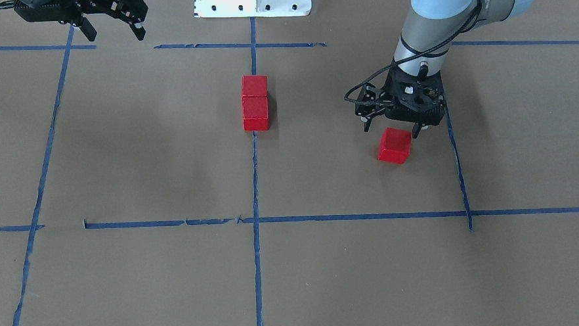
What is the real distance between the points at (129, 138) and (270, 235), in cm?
34.0
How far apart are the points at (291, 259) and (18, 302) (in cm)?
46.3
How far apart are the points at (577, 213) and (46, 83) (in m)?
1.089
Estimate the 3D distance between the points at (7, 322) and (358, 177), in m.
0.658
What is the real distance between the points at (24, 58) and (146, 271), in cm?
54.4
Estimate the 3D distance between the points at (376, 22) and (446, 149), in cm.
34.1
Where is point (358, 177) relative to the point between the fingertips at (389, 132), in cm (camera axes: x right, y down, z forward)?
-5.6, 8.5, 2.5
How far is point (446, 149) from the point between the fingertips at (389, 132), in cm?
14.4
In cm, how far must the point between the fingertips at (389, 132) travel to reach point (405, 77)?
16.1
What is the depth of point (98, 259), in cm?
79.3
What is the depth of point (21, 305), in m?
0.756
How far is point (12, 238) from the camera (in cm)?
80.7
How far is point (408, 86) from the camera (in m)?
0.713
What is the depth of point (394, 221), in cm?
84.9
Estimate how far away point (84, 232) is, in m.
0.815
